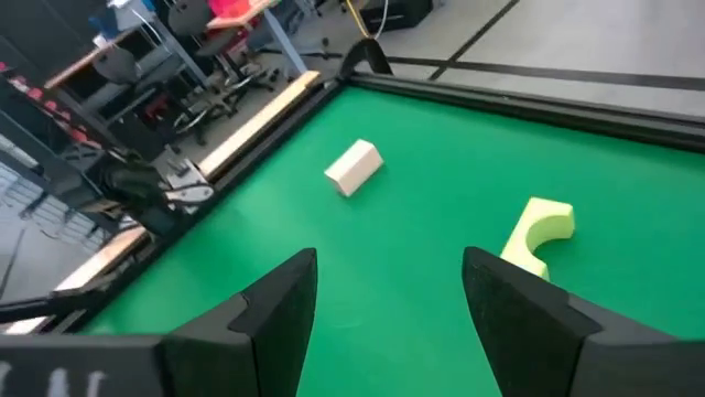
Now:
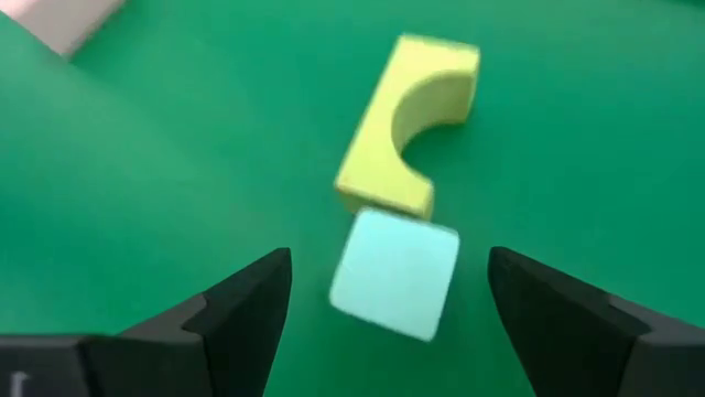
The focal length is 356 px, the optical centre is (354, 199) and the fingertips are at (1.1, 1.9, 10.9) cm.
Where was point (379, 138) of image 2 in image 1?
[519, 243]
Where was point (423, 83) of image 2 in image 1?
[542, 218]
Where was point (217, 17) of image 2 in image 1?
[427, 179]
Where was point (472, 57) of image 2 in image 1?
[568, 208]
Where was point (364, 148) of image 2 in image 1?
[511, 246]
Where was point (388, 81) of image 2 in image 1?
[523, 217]
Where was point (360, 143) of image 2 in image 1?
[510, 244]
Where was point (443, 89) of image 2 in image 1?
[553, 222]
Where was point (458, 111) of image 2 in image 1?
[565, 232]
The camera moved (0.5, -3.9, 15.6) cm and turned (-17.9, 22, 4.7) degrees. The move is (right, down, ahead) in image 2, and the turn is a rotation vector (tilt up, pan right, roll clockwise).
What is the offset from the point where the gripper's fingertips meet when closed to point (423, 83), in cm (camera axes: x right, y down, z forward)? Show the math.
Same point in image 1: (542, 218)
Lens distortion: small
Without the rotation = (542, 218) rotated by (17.9, -22, -4.7) degrees = (390, 99)
Shift in x = 390 - 423 = -33 px
Pixels from centre = 390 - 354 = 36 px
Depth = (focal length * move right - pixels from centre * move ahead) / shift = (356 * 0.5 - 36 * 15.6) / (-33) = (178 - 561.6) / (-33) = -383.6 / (-33) = 11.6 cm
Right of the camera = (x - centre x) * depth / focal length = (423 - 354) * 11.6 / 356 = 2.2 cm
Down from the camera = (y - centre y) * depth / focal length = (83 - 199) * 11.6 / 356 = -3.8 cm
From the fingertips = (right, down, depth) - fingertips = (2.2, -3.8, 11.6) - (1.1, 1.9, 10.9) = (1.1, -5.7, 0.7) cm
Between the fingers? no
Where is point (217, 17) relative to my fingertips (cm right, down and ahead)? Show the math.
Same point in image 1: (427, 179)
Lens distortion: small
Without the rotation = (427, 179) rotated by (17.9, -22, -4.7) degrees = (281, 60)
Shift in x = 281 - 217 = 64 px
Pixels from centre = 281 - 354 = -73 px
Depth = (focal length * move right - pixels from centre * move ahead) / shift = (356 * 0.5 - (-73) * 15.6) / 64 = (178 - (-1138.8)) / 64 = 1316.8 / 64 = 20.6 cm
Right of the camera: about -8.0 cm
Down from the camera: about -10.7 cm
From the fingertips = (right, down, depth) - fingertips = (-8.0, -10.7, 20.6) - (1.1, 1.9, 10.9) = (-9.1, -12.6, 9.7) cm
Between the fingers? no
